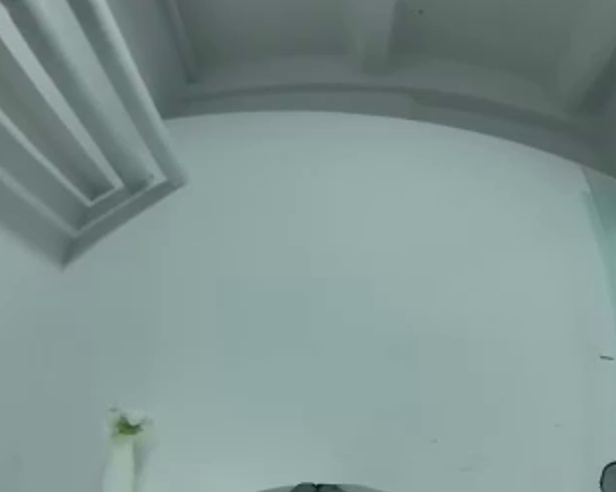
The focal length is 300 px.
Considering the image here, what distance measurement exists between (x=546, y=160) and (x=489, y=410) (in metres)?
1.271

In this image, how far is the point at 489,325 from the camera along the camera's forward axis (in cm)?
87.6

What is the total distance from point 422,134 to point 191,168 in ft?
3.351

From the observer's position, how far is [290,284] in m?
0.983

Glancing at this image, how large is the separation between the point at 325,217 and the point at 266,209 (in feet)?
0.732

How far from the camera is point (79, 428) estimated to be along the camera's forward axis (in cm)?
75.0

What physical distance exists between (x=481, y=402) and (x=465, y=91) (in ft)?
5.692

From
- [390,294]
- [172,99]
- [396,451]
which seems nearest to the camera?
[396,451]

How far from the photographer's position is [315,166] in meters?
1.254

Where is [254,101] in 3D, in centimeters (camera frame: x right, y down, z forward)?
(-28.8, -81.4, 167.6)

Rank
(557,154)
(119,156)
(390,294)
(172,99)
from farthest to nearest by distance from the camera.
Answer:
(172,99), (557,154), (119,156), (390,294)

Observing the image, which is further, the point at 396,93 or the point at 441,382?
the point at 396,93

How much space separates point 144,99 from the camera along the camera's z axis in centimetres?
94.9

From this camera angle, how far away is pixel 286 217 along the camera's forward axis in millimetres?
1125

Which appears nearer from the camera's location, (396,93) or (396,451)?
(396,451)

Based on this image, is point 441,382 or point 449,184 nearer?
point 441,382

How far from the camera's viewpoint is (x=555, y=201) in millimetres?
1159

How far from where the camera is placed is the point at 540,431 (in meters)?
0.678

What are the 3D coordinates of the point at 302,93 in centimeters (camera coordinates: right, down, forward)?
(-3.3, -85.7, 168.3)

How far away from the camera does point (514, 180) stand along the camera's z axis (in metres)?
1.212

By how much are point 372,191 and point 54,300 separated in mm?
1366

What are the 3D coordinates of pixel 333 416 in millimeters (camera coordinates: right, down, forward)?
(75, 487, 755)

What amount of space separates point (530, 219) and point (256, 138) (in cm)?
120.9
